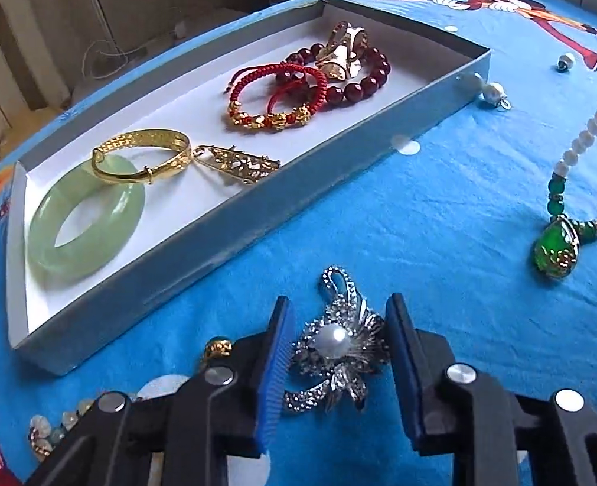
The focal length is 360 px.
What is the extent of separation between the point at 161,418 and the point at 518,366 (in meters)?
0.113

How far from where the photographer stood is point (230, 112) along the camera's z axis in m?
0.214

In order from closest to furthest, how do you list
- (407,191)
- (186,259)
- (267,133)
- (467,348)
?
(467,348) < (186,259) < (407,191) < (267,133)

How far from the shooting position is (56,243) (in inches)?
7.17

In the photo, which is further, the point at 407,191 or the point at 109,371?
the point at 407,191

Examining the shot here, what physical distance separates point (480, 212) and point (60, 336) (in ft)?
0.610

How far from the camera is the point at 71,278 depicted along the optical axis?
0.536ft

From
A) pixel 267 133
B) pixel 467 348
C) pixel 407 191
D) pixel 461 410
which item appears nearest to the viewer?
pixel 461 410

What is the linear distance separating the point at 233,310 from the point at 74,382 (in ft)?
0.279

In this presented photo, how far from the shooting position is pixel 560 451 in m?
0.050

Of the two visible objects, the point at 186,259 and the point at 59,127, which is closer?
the point at 186,259

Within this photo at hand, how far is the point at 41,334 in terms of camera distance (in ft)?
0.373

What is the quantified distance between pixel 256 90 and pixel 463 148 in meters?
0.145

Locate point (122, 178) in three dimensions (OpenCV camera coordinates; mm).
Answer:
(-88, -30, 163)

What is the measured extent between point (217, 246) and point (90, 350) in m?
0.074

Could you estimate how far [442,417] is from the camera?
2.67 inches

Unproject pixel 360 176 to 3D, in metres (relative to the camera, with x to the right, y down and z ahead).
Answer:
(0.030, -0.032, 0.172)

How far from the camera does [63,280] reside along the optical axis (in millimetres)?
164

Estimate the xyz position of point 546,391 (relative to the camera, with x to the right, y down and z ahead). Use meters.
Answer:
(0.084, 0.054, 0.097)

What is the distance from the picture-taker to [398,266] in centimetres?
14.0

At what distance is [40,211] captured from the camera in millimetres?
175

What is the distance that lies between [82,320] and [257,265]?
0.077m

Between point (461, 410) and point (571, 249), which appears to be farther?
point (571, 249)
